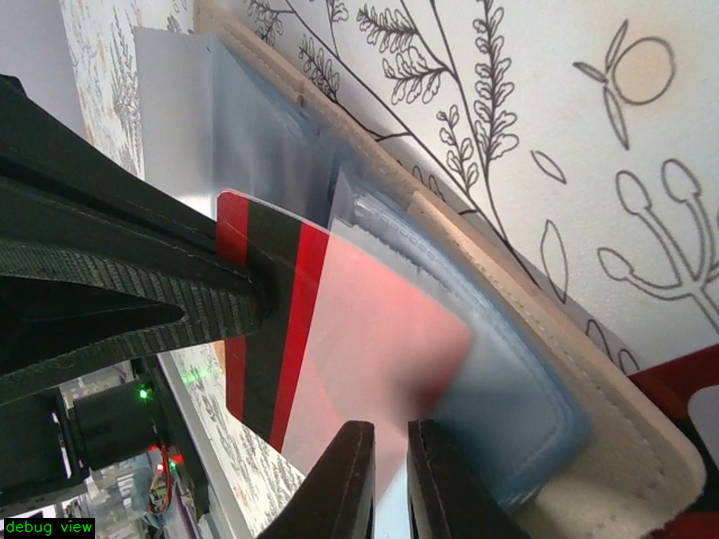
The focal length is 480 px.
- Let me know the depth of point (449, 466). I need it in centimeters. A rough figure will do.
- ~7 cm
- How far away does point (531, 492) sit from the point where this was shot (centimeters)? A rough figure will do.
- ~7 cm
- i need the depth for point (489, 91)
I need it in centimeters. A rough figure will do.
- ~7 cm
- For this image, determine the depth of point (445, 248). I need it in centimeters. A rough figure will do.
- ~8 cm
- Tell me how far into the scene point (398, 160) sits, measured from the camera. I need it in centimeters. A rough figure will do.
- ~9 cm
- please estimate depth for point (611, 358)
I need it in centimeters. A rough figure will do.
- ~6 cm
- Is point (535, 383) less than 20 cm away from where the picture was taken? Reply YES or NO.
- YES
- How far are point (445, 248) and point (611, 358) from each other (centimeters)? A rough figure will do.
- ~3 cm
